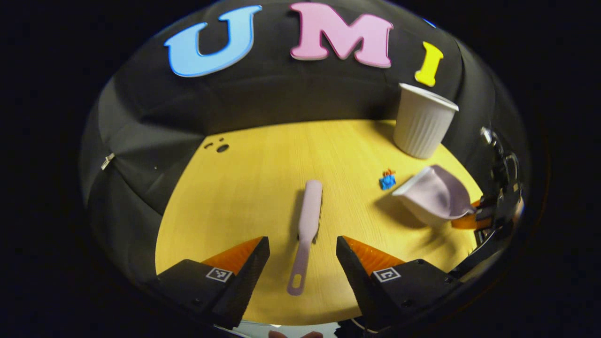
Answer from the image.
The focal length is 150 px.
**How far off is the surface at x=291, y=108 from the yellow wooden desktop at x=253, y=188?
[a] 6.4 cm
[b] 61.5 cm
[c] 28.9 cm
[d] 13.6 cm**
c

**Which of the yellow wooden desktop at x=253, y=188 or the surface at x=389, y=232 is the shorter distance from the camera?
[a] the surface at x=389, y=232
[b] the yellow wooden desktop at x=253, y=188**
a

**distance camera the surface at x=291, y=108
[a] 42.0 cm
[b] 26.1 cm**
a

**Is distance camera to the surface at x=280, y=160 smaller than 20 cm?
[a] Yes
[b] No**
b

